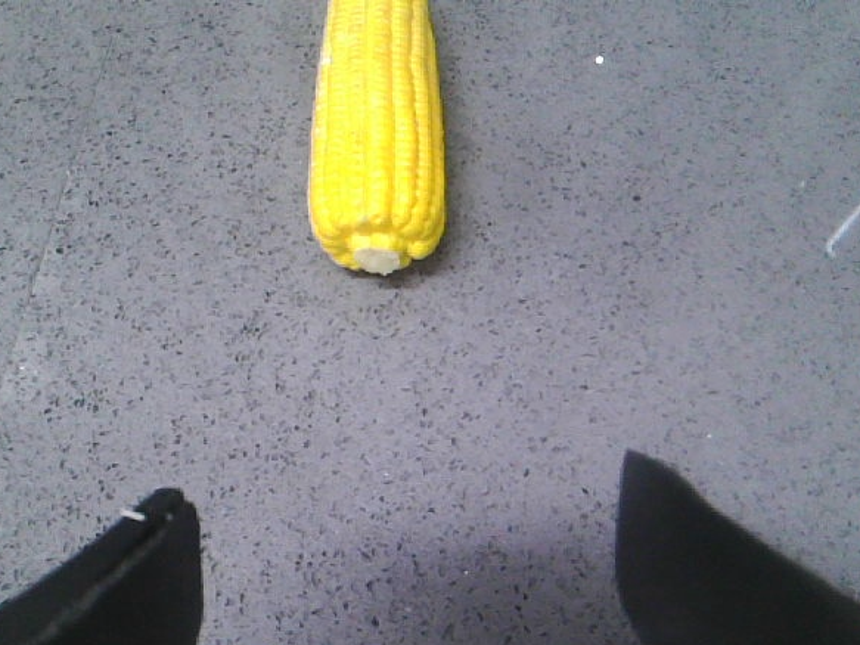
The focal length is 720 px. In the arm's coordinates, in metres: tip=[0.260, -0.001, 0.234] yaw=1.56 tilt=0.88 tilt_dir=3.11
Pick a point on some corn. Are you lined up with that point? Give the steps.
Corn: at (376, 163)
Spot straight below the gripper: (409, 642)
Error right in the picture ≈ -0.009 m
Error up in the picture ≈ 0.150 m
Picture right, in the arm's axes = (cos(yaw), sin(yaw)) = (cos(1.56), sin(1.56)) = (0.011, 1.000)
Picture up, in the arm's axes = (-sin(yaw), cos(yaw)) = (-1.000, 0.011)
Move = error right × picture right + error up × picture up = -0.009 × (0.011, 1.000) + 0.150 × (-1.000, 0.011) = (-0.150, -0.007) m
New position = tip + move = (0.260, -0.001) + (-0.150, -0.007) = (0.110, -0.008) m
Distance to move = √((-0.150)² + (-0.007)²) = 0.150 m
Lined up (within 0.02 m)? 0.150 ≥ 0.02, so no
